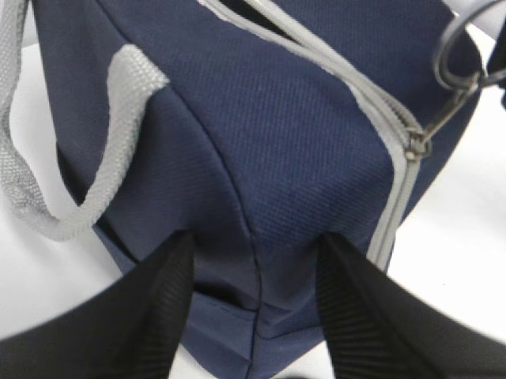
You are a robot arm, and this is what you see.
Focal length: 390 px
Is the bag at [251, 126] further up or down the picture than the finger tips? up
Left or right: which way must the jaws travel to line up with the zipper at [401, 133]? right
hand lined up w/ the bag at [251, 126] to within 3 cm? no
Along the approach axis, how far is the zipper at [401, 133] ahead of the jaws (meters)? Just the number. 0.013
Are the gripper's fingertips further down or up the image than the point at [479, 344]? up
